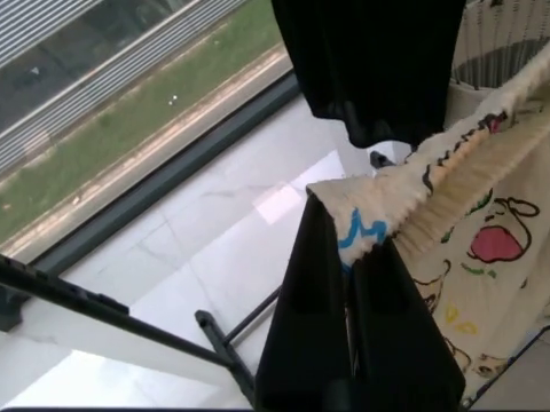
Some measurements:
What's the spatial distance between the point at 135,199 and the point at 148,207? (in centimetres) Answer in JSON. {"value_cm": 7}
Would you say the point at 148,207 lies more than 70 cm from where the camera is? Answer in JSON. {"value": true}
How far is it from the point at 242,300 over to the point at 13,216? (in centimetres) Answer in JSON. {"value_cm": 90}
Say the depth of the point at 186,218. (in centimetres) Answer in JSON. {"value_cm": 154}
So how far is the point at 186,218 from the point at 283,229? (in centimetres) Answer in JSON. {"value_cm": 44}
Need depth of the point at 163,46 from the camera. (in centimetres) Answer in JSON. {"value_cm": 137}
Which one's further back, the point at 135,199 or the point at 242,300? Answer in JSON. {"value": "point at 135,199"}
